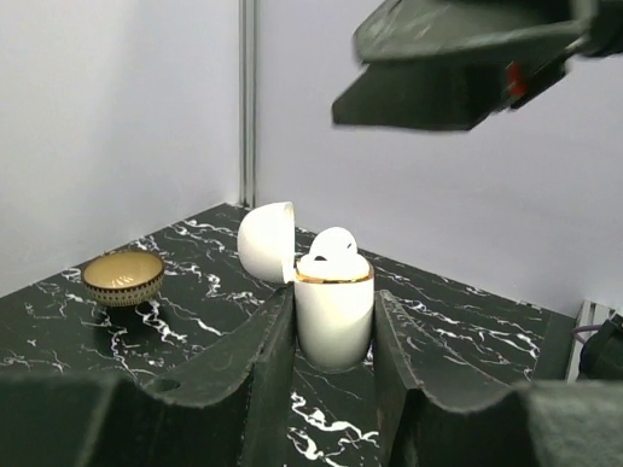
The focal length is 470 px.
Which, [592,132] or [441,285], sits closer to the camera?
[592,132]

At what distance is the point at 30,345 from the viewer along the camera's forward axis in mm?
620

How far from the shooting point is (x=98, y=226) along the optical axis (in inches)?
32.18

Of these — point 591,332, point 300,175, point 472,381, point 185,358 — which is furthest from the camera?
point 300,175

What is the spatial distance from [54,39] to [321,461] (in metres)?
0.648

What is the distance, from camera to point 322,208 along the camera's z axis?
1.012 m

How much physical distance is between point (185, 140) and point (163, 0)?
245 millimetres

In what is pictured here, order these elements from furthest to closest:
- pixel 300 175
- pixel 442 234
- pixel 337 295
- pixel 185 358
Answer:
pixel 300 175, pixel 442 234, pixel 185 358, pixel 337 295

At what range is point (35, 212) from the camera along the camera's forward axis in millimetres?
718

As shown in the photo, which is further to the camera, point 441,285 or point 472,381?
point 441,285

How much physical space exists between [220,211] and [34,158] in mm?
392

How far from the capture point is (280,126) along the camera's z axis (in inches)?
39.39

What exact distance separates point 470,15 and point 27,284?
0.771m

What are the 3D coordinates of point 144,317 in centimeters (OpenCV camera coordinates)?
(-23.8, 12.1, 68.2)

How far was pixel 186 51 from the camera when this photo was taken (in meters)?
0.858

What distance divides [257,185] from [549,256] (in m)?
0.636

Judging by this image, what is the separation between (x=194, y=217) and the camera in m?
0.991

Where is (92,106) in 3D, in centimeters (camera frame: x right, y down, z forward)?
(-33.6, -19.5, 74.2)

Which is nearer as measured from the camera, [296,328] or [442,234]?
[296,328]

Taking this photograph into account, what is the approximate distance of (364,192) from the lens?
940 mm

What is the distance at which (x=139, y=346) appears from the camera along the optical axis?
2.056 ft

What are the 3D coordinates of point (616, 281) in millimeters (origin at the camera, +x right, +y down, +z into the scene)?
(505, 80, 744)

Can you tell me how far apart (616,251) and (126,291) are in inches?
29.47
